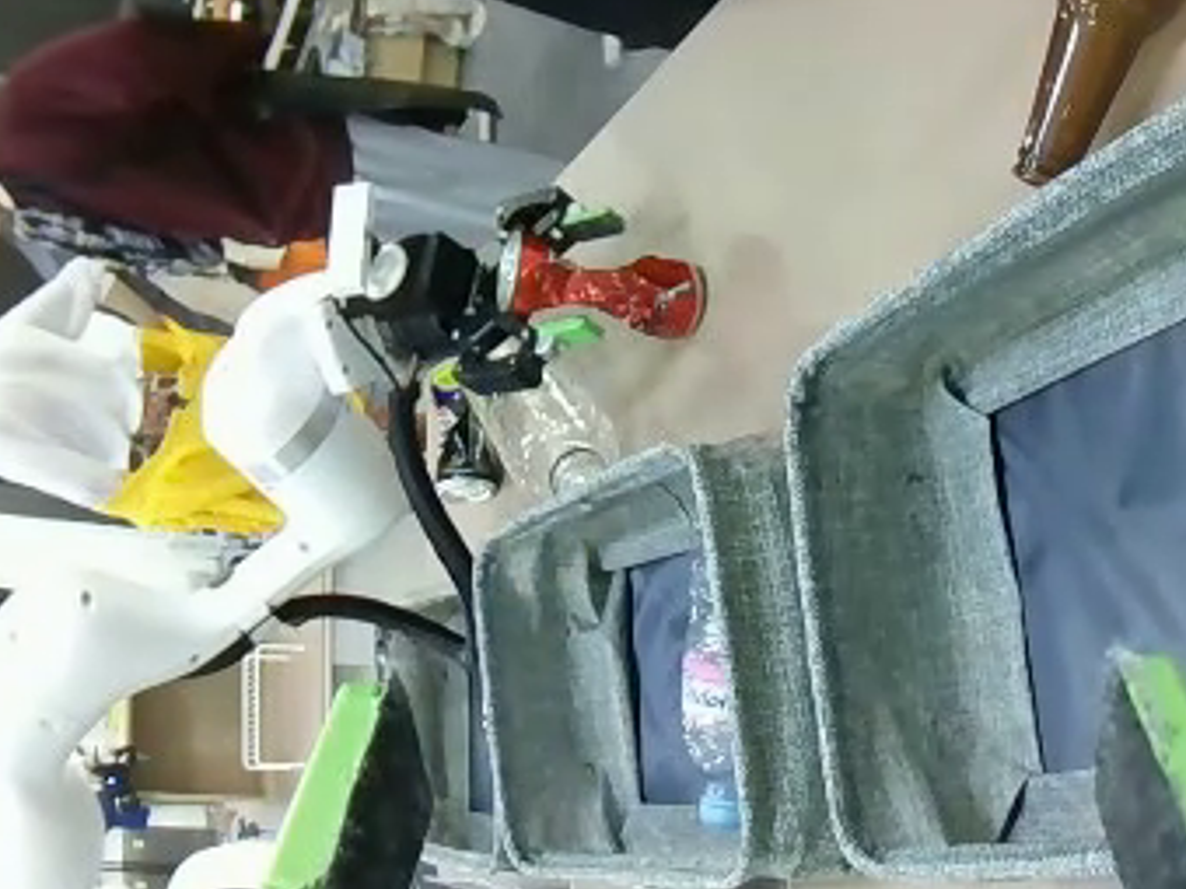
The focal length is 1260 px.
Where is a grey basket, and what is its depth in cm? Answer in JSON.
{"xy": [711, 502], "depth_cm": 59.9}
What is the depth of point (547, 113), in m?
3.870
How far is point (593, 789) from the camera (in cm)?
81.8
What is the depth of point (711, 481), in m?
0.604
